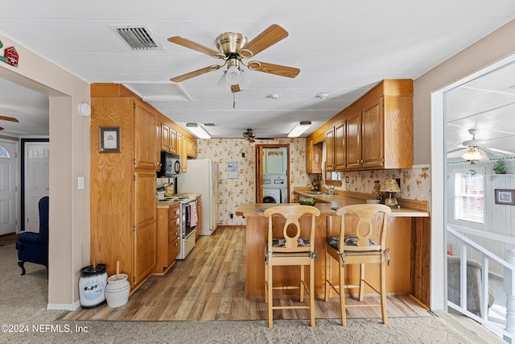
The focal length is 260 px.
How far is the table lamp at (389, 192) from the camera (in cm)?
289.6
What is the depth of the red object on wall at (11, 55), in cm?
191.7
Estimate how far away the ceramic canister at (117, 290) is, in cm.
260.9
